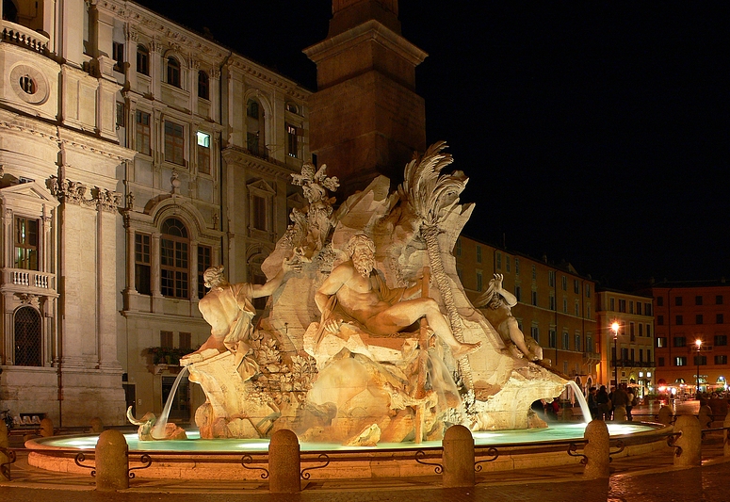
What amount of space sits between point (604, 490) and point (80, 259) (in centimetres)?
2870

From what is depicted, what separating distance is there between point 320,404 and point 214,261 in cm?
2857

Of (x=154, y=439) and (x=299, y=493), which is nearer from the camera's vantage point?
(x=299, y=493)

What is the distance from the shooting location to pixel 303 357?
14680 mm

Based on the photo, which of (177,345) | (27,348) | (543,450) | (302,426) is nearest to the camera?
(543,450)

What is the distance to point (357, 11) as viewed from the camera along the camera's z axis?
648 inches

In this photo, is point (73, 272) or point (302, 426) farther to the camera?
point (73, 272)

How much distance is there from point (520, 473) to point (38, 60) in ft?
94.0

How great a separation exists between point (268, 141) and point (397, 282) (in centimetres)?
3199

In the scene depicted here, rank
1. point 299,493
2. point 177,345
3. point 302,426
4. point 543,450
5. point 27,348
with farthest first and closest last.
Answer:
point 177,345, point 27,348, point 302,426, point 543,450, point 299,493

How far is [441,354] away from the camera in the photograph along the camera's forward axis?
43.3 feet

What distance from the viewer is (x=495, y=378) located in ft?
49.1

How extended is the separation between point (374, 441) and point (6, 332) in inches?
902

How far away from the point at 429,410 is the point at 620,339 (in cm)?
6943

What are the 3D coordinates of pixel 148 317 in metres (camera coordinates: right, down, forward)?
(-9.08, 2.80, 38.06)

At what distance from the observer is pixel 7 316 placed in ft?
103

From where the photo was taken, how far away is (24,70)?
110ft

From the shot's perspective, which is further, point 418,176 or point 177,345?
point 177,345

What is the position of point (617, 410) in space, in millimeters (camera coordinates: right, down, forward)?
(6056, 3819, 21797)

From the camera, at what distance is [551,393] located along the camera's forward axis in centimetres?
1541

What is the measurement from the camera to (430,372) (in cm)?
1287

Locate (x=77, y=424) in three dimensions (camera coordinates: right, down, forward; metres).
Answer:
(-10.44, 6.30, 33.03)

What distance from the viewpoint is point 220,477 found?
1009cm
